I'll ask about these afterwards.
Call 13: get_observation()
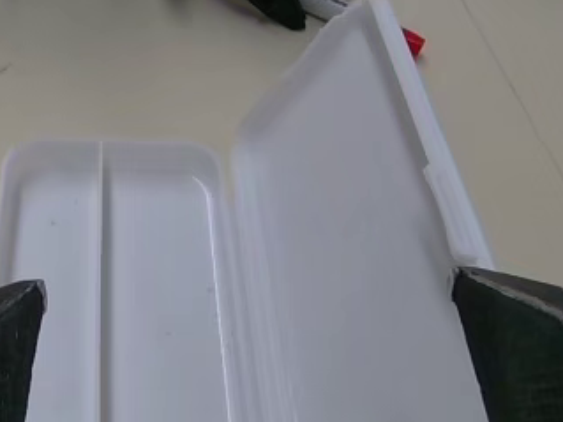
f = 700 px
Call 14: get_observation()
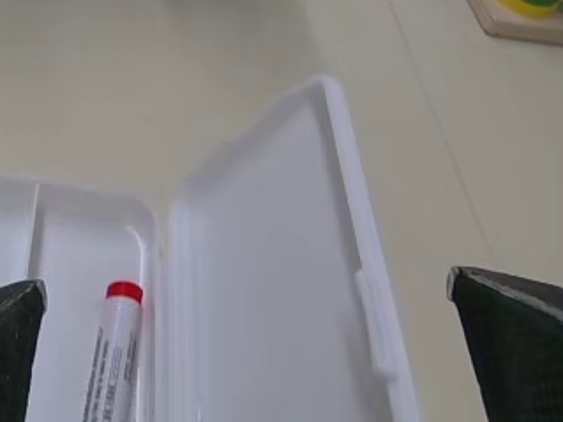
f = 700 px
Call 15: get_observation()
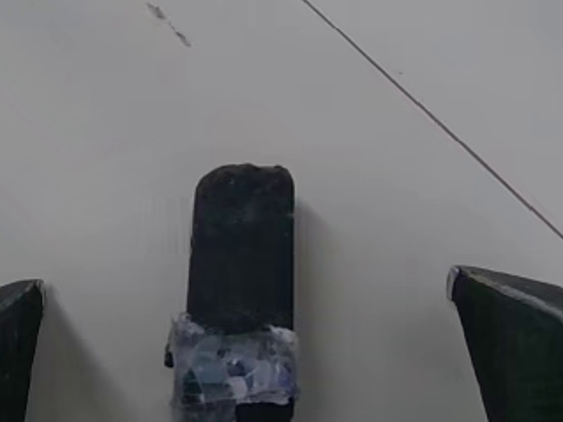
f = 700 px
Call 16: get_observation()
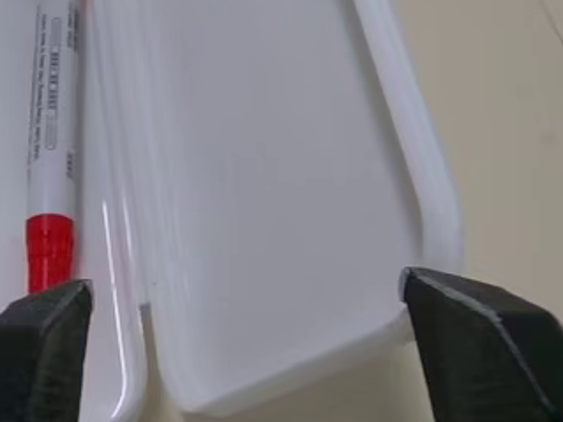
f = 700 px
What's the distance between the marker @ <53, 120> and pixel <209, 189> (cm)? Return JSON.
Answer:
{"value_cm": 5.9}
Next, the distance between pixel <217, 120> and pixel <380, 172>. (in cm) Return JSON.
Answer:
{"value_cm": 6.5}
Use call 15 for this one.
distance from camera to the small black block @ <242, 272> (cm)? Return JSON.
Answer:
{"value_cm": 9.4}
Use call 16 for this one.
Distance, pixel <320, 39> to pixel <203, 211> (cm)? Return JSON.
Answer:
{"value_cm": 5.9}
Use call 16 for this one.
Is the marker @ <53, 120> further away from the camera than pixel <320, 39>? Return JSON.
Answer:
{"value": true}
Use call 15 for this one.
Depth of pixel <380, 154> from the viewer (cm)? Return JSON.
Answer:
{"value_cm": 12.2}
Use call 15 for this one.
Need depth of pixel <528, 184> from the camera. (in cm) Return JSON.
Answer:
{"value_cm": 12.3}
